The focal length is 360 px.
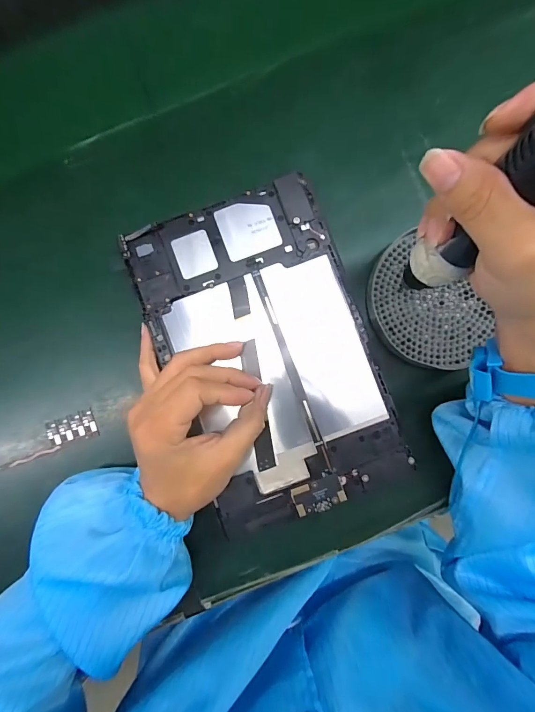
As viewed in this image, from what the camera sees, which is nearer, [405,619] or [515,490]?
[515,490]

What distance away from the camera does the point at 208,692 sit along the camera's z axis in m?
0.22

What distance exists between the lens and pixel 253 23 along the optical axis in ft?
0.96

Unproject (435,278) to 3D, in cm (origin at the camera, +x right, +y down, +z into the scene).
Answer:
(10.2, -4.7, 21.9)

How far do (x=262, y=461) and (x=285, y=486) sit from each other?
0.080 feet

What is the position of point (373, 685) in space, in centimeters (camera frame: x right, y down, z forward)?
(6.7, 20.7, 22.7)

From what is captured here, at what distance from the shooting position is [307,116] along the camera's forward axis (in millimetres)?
305

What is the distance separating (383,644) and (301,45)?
47.7 cm

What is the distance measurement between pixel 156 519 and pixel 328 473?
122mm

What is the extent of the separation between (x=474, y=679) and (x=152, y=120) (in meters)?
0.47

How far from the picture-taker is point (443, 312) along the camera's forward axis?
28.8cm

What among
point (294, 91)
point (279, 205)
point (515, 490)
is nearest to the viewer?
point (515, 490)

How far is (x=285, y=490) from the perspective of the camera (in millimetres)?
266

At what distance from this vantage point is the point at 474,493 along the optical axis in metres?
0.25

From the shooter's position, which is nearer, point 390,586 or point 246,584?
point 246,584

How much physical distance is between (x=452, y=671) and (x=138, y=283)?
35.4 centimetres

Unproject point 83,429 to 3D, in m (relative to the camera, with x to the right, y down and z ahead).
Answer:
(-0.148, 0.060, 0.292)

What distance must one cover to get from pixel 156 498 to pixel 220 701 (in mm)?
123

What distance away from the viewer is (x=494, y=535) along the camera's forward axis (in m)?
0.25

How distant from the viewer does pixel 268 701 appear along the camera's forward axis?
0.723 feet

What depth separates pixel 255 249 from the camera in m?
0.27

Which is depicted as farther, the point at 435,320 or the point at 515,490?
the point at 435,320

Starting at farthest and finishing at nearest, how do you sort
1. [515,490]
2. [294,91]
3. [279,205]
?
[294,91], [279,205], [515,490]
